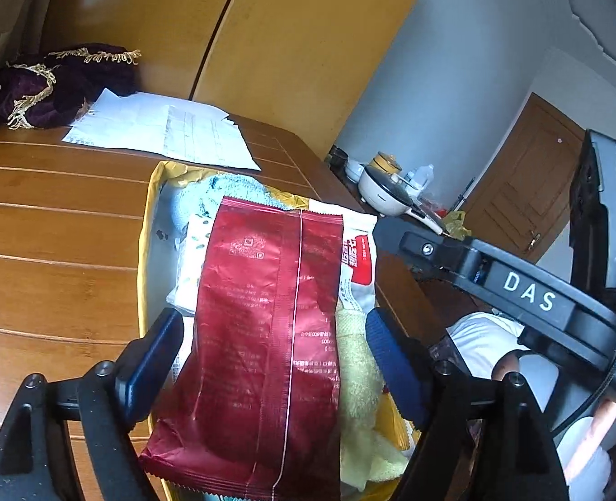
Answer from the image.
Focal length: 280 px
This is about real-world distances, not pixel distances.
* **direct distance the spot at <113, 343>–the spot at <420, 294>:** 38.6 cm.
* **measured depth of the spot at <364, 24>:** 52.7 cm.
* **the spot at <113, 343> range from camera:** 13.9 cm.
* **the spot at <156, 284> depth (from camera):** 18.2 cm.
